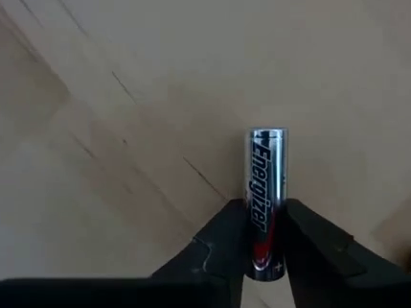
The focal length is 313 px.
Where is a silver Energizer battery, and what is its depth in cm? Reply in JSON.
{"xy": [266, 201], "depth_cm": 8.8}
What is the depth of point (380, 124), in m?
0.110
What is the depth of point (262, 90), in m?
0.105
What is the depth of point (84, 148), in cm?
10.2
